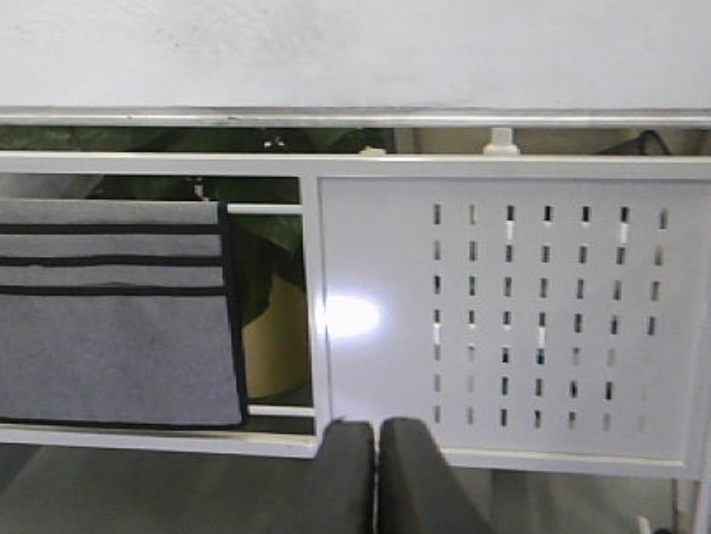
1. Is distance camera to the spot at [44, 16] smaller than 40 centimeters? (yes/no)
no
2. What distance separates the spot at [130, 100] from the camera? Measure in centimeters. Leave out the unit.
92.4
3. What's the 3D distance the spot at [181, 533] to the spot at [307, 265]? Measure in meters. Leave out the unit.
0.793
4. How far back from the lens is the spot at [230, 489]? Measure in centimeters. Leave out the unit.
165.0
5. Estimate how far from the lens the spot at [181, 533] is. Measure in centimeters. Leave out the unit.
154.5
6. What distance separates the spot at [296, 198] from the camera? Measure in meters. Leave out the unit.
1.004
